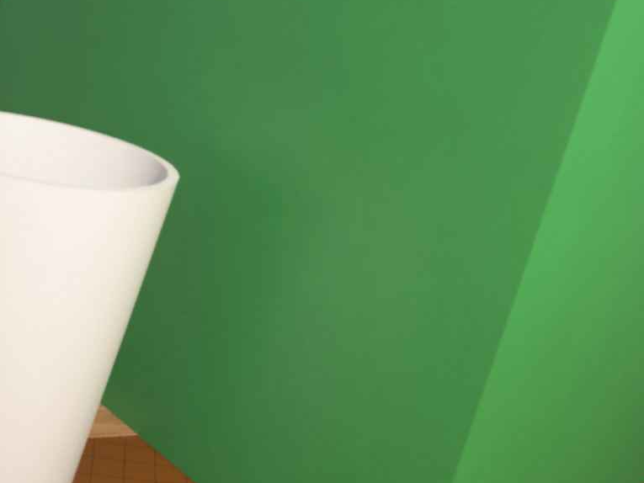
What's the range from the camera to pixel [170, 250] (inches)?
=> ~11.5 inches
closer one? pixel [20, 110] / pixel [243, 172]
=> pixel [243, 172]
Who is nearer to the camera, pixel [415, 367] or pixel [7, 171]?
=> pixel [415, 367]
